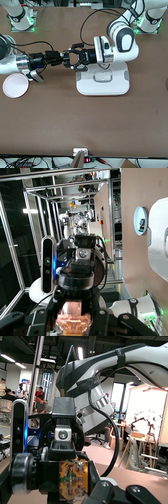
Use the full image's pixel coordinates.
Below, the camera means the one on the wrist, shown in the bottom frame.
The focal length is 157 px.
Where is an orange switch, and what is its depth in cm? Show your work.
Pixel: (72, 477)
Endpoints: (59, 479), (88, 479)
Span in pixels = 88 - 59 = 29 px
Physical span ≈ 2.3 cm
Distance = focal length · physical span / span in pixels = 157 · 2.3 / 29 = 12.5 cm
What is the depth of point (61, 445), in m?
0.143
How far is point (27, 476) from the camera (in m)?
0.129
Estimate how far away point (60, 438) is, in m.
0.151
